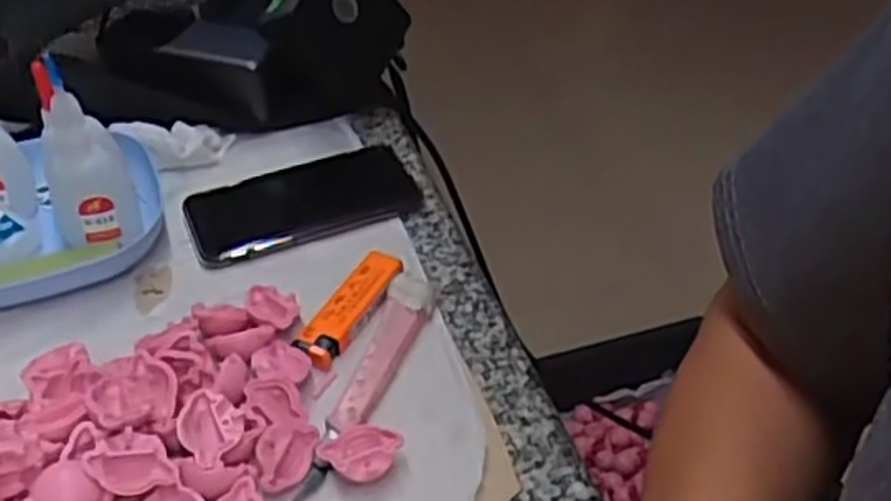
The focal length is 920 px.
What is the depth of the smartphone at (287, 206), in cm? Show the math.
Edges: (190, 237), (410, 174)
Actual size across the line of sight ≈ 14.0 cm
Size in pixels = √((410 − 190)² + (237 − 174)²) = 229 px
Distance = focal length × actual size ÷ size in pixels = 920 × 14.0 ÷ 229 = 56.2 cm
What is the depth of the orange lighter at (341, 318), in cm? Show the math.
Edges: (393, 255), (309, 357)
Actual size across the line of sight ≈ 7.1 cm
Size in pixels = √((393 − 309)² + (357 − 255)²) = 132 px
Distance = focal length × actual size ÷ size in pixels = 920 × 7.1 ÷ 132 = 49.5 cm
